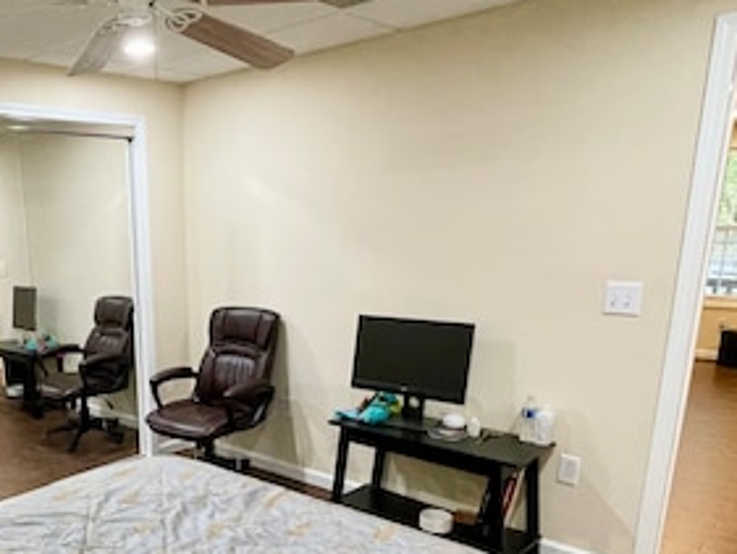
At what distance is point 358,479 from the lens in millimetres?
3773

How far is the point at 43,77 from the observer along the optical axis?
3.50 metres

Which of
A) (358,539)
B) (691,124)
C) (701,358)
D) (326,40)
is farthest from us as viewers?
(701,358)

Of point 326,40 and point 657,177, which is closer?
point 657,177

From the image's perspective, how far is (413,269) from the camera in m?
3.55

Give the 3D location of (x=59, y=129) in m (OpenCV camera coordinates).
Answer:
(-1.72, -0.82, 3.67)

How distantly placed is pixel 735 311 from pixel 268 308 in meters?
5.74

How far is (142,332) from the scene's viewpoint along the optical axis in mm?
4142

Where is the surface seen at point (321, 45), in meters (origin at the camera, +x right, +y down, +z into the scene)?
(-0.29, -1.10, 3.66)

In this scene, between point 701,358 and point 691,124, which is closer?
point 691,124

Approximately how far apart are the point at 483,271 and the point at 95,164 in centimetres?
269

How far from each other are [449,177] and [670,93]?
0.85m

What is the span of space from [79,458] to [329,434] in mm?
1694

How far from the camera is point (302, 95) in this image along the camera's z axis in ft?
12.5

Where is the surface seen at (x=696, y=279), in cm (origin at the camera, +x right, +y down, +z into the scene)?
(114, 5, 294)

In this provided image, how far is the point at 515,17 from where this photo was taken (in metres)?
3.25

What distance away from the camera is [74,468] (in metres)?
3.90

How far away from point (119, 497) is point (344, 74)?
244cm

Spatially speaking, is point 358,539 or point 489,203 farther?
point 489,203

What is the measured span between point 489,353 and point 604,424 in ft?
1.83

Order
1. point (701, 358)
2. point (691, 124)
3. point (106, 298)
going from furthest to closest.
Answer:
point (701, 358) → point (106, 298) → point (691, 124)

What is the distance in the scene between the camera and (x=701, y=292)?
299 cm

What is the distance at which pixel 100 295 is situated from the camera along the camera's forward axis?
15.2 ft
